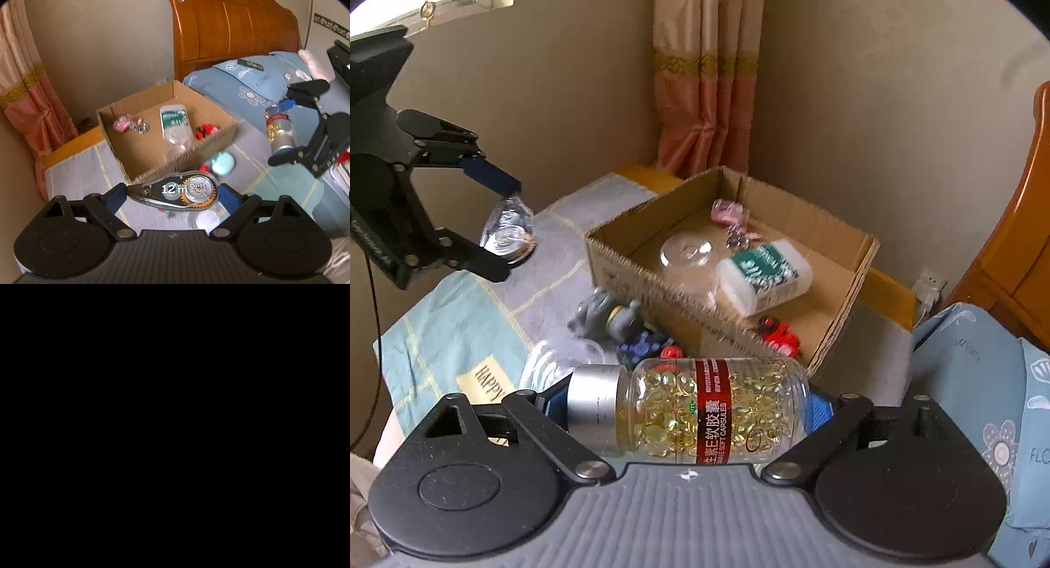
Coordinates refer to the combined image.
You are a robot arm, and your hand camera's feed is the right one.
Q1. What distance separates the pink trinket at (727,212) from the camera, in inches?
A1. 17.0 inches.

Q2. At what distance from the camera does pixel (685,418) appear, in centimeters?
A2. 9.3 centimeters.

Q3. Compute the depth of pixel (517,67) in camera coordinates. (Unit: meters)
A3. 0.446 meters.

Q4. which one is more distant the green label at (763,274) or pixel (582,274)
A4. Pixel (582,274).

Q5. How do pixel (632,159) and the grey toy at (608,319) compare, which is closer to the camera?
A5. The grey toy at (608,319).

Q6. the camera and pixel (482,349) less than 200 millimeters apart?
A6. No.

